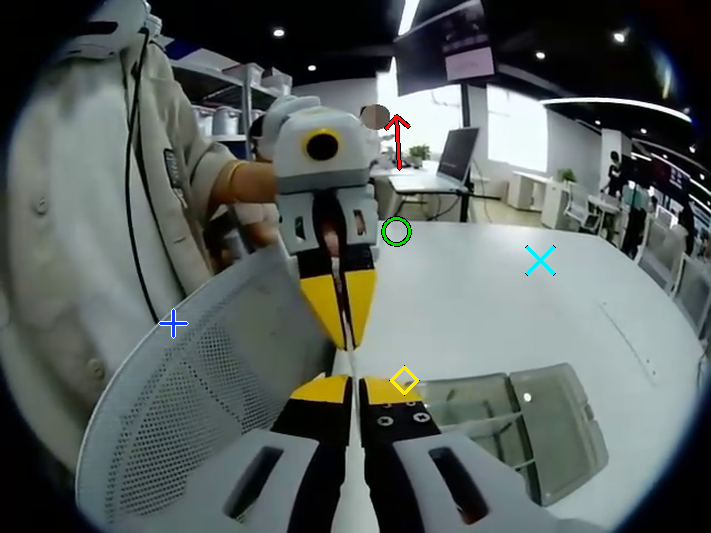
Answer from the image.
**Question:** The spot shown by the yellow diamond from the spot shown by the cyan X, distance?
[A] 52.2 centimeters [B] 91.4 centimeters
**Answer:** [A]

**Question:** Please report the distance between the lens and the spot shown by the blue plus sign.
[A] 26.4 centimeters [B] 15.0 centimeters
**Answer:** [B]

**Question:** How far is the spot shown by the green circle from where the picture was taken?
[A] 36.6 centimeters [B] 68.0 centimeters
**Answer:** [B]

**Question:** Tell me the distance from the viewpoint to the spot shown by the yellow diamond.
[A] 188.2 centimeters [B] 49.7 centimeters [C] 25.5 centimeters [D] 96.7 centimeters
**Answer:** [C]

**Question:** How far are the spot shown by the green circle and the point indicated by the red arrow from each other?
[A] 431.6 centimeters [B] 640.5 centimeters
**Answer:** [A]

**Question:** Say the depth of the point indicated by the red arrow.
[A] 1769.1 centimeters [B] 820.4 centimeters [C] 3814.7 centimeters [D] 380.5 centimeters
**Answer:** [D]

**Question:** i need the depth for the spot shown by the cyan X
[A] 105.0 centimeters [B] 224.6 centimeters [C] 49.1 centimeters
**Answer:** [C]

